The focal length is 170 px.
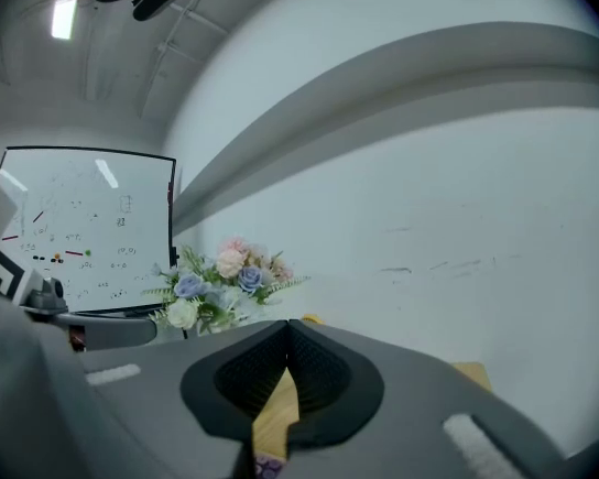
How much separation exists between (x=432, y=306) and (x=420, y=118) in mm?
459

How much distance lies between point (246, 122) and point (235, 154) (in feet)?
0.537

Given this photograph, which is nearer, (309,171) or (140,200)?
(309,171)

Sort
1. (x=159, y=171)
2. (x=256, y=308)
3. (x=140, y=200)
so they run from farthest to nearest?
(x=159, y=171), (x=140, y=200), (x=256, y=308)

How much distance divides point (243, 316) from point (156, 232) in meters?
0.883

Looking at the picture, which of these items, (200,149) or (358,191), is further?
(200,149)

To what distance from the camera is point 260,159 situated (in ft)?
2.112

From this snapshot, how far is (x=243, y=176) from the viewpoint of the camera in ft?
2.341

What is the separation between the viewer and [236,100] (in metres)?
0.520

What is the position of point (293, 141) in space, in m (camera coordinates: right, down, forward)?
(-0.019, -0.353, 0.546)

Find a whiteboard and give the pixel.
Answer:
(87, 230)

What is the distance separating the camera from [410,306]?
1.132 feet

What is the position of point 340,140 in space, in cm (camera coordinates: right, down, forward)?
(12.5, -29.3, 44.5)

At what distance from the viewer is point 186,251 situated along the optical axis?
223 millimetres

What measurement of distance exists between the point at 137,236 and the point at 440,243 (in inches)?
47.47

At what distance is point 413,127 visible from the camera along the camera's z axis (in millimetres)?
328

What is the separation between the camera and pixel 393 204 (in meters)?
0.372

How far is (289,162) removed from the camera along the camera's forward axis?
55.9 cm

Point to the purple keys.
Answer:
(265, 467)
